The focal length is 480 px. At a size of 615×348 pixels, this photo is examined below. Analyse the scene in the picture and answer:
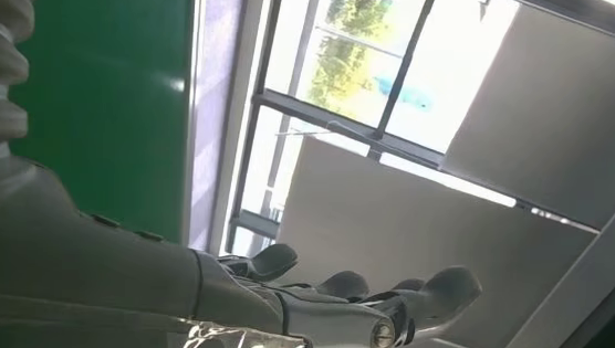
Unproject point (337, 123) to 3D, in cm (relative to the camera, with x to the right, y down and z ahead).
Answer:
(25.1, -40.7, 378.4)

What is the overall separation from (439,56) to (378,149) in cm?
85.5

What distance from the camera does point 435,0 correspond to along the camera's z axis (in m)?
3.11

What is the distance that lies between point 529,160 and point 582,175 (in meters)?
0.39

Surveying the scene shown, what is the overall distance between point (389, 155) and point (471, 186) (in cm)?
67.3

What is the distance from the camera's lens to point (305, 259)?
14.392 feet

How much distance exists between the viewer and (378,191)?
12.340 ft

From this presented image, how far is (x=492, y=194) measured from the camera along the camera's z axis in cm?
353.5

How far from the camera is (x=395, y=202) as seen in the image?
3.78 meters

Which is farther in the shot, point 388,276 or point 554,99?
point 388,276

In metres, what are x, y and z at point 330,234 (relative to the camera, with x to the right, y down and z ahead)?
(0.207, 0.524, 4.149)

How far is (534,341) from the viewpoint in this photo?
3992 mm

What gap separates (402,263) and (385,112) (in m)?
1.36

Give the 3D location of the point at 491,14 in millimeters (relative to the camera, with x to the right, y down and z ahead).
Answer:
(1234, -1068, 3054)

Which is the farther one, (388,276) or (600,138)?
(388,276)

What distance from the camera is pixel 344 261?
4279mm

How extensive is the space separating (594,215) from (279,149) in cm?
259.2

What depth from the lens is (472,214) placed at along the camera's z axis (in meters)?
3.64

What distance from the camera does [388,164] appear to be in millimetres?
3664

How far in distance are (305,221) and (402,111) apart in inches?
49.99
